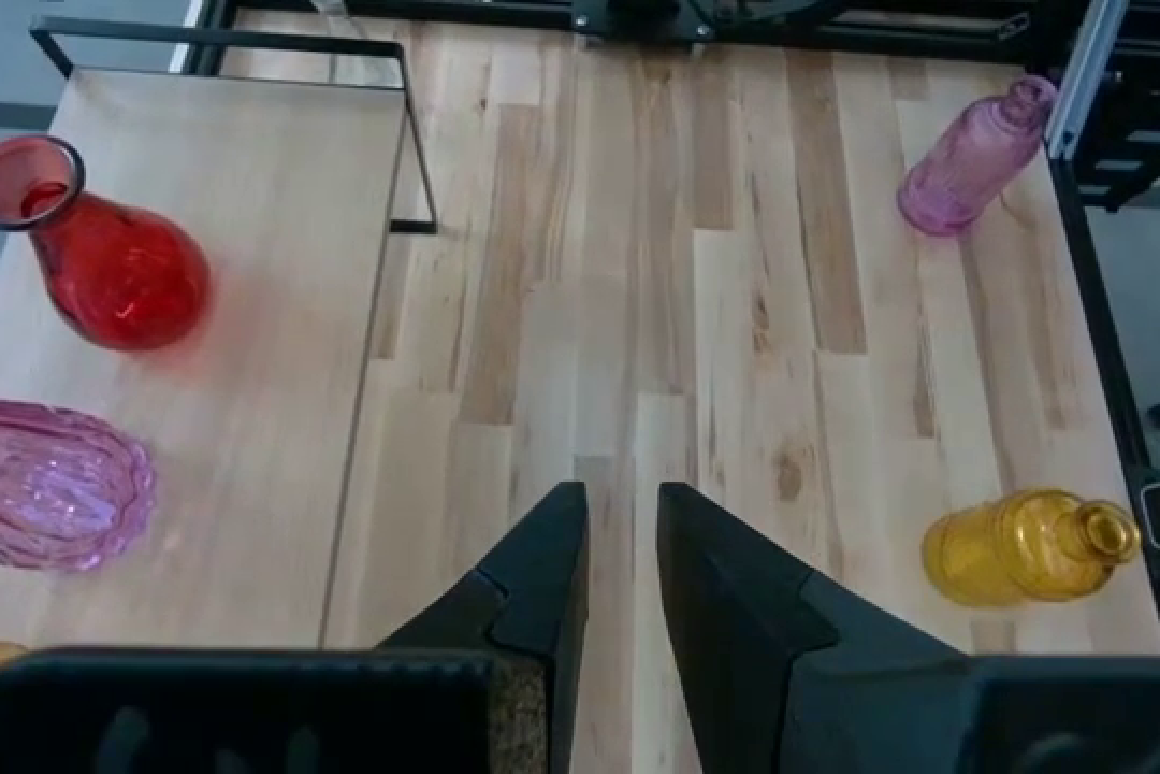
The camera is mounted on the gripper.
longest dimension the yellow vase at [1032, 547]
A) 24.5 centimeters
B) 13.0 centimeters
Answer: B)
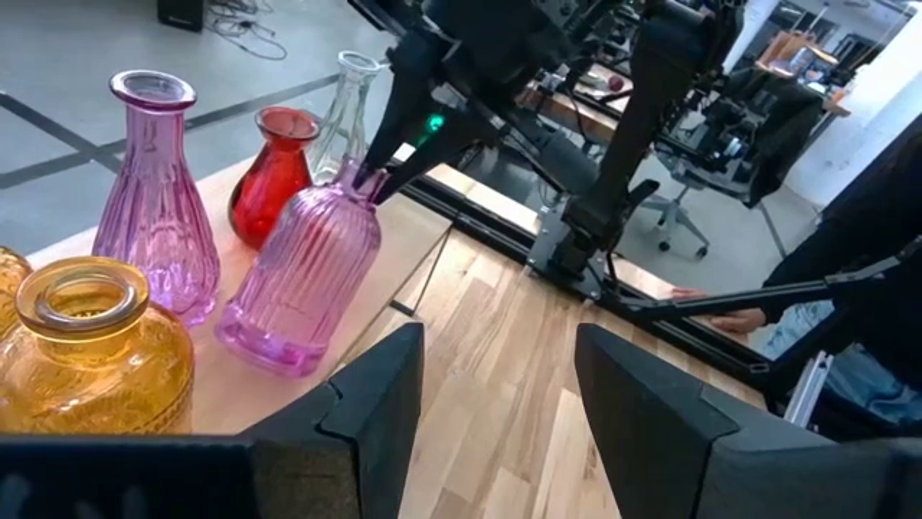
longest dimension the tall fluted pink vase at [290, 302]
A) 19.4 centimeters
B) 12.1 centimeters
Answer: B)
